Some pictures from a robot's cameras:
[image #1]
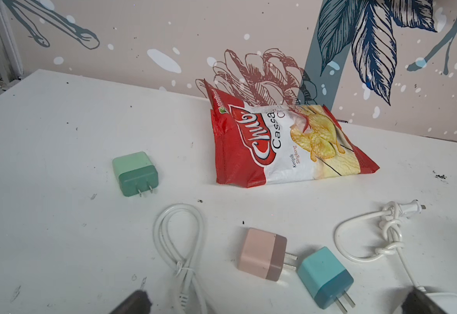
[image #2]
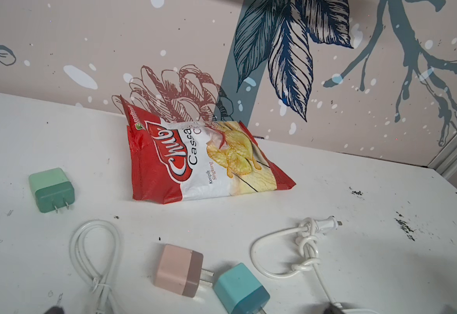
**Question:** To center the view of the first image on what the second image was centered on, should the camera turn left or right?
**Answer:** right

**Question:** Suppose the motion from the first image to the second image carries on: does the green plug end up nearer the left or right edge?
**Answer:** left

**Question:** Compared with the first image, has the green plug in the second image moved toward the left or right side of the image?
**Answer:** left

